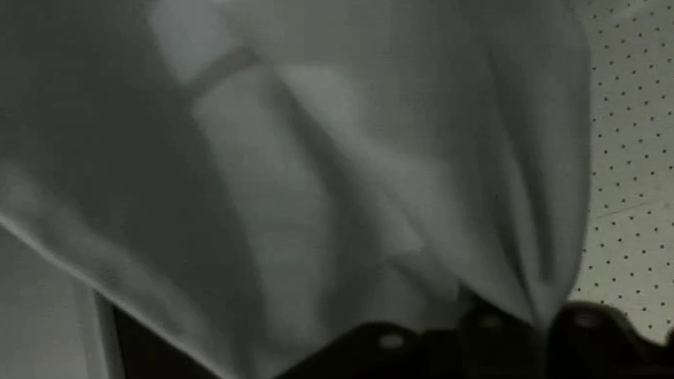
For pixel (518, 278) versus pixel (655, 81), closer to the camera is pixel (518, 278).
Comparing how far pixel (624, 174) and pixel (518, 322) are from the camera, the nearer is pixel (518, 322).
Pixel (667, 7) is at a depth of 99.9 cm.
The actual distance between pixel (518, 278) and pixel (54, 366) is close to 56.0 cm.
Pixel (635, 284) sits 99.1 cm from the camera.
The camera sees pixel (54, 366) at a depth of 61.5 cm.
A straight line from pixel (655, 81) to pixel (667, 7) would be 10.8 cm long.
